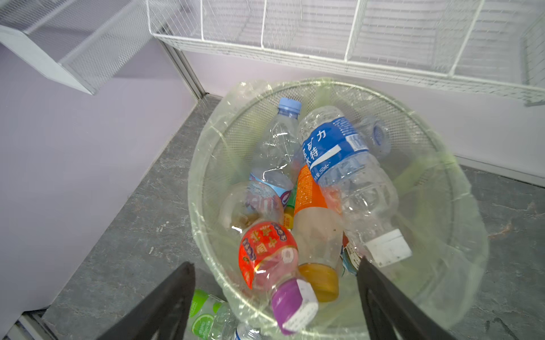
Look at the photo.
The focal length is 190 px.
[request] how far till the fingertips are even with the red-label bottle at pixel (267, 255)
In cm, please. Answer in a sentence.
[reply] Looking down the gripper's axis, the fingertips are behind the red-label bottle at pixel (267, 255) by 4.6 centimeters.
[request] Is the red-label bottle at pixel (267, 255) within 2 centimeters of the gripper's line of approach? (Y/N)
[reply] N.
